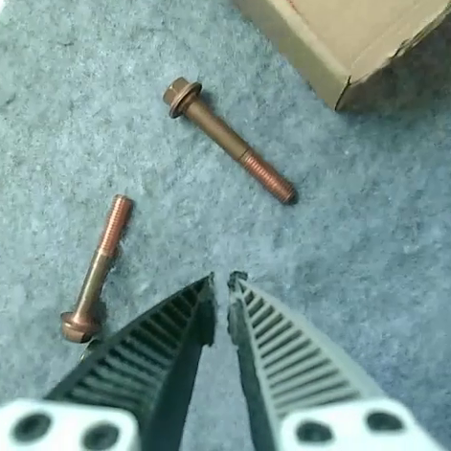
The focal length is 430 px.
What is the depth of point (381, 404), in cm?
7.5
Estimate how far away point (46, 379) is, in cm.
23.4
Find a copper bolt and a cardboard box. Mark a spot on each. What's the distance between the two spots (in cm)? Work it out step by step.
Copper bolt: pixel (80, 324), depth ≈ 21.4 cm
Cardboard box: pixel (338, 36), depth ≈ 19.7 cm
Offset across the image ≈ 18.2 cm
Depth offset = 21.4 - 19.7 = 1.7 cm
Distance = √(offset across the image² + depth offset²) = √(18.2² + 1.7²) = 18.3 cm
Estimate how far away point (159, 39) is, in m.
0.21
